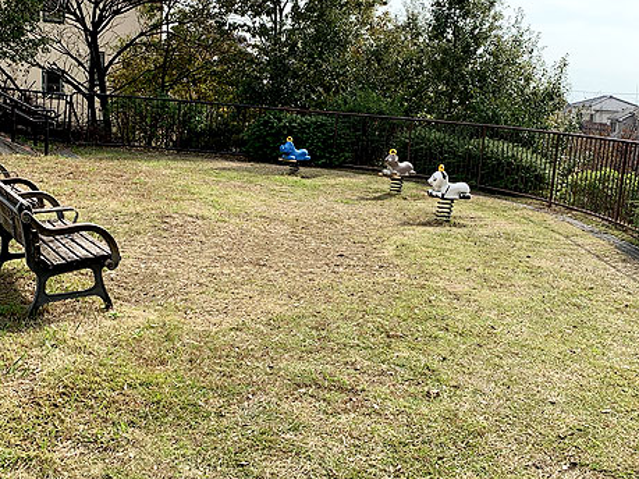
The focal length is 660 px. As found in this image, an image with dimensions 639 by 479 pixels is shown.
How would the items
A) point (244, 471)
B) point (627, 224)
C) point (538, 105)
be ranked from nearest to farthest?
point (244, 471) → point (627, 224) → point (538, 105)

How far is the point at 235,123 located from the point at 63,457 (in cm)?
1279

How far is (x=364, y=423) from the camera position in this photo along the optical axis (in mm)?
3410

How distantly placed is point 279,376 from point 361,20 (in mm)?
17461

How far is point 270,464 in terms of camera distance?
3.00 metres

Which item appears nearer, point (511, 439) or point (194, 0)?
point (511, 439)

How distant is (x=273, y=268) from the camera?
242 inches

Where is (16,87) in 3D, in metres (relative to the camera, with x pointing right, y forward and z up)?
(-7.41, 15.96, 3.72)

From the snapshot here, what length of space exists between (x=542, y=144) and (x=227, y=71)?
33.2ft

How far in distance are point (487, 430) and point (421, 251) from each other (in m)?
3.88

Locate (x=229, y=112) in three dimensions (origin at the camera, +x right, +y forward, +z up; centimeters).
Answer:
(-209, 1514, 295)

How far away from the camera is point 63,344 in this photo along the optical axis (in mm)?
4022

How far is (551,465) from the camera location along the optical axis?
3.14 metres

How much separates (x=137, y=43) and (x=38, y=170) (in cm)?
950

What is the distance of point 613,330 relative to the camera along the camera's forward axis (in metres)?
5.09

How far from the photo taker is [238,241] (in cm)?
706

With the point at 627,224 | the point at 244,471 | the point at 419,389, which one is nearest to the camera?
the point at 244,471

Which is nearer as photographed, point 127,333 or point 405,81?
point 127,333

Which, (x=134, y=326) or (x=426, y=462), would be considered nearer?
(x=426, y=462)

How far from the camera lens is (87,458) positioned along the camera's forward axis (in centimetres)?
294

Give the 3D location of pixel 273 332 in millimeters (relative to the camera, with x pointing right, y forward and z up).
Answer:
(-318, 4563, -639)

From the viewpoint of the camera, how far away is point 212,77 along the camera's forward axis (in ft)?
62.7

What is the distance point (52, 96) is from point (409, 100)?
351 inches
